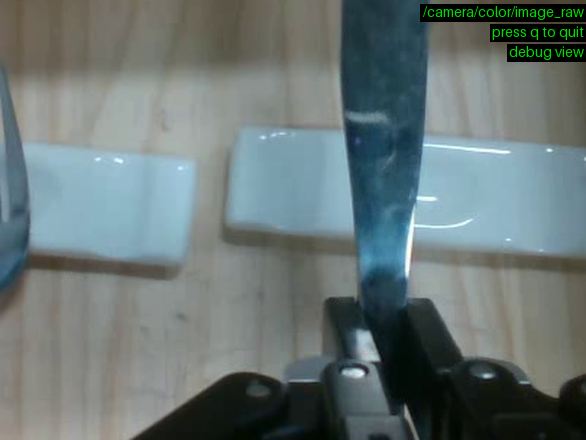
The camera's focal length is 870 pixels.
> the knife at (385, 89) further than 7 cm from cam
Yes.
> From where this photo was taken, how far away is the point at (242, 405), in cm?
13.0 cm.
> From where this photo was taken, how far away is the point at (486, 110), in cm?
28.0 cm.
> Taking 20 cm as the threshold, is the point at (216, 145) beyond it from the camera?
Yes.
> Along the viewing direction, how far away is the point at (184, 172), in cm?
26.7 cm.
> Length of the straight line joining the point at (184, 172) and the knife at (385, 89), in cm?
10.6 cm.
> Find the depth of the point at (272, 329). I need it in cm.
26.7 cm.
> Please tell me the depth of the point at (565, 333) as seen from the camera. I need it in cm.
26.9 cm.
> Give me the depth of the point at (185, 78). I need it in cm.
28.0 cm.
